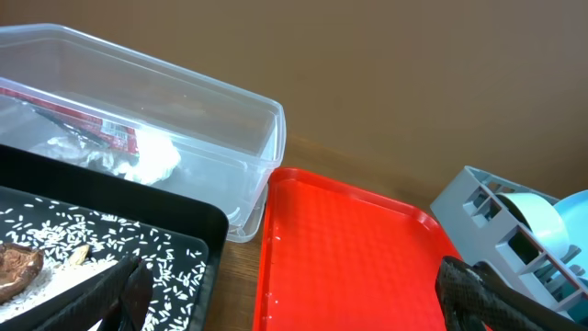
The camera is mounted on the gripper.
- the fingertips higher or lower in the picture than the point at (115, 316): higher
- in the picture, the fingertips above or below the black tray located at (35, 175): below
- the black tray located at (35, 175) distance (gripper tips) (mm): 297
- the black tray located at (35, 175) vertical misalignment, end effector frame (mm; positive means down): 54
